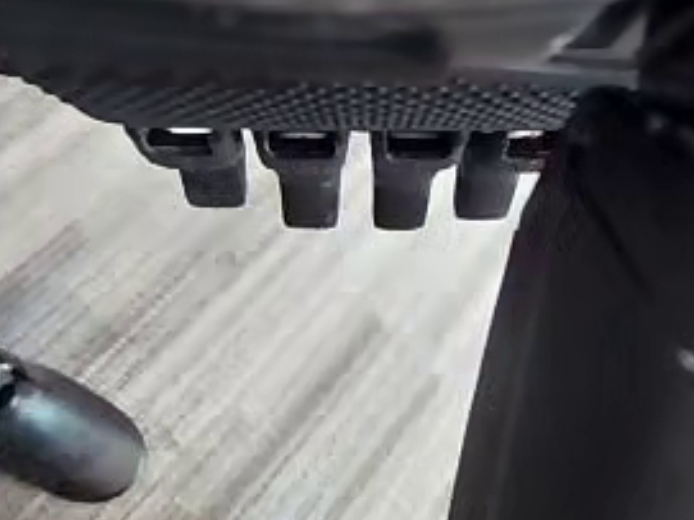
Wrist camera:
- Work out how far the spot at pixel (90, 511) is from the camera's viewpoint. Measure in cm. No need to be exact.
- 58 cm.
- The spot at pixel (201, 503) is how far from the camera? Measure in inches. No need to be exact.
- 24 in.
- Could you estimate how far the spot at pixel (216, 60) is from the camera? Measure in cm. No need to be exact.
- 7 cm.
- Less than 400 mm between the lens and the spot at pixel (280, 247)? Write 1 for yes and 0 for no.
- 0
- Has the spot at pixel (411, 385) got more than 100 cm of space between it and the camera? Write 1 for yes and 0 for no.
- 0
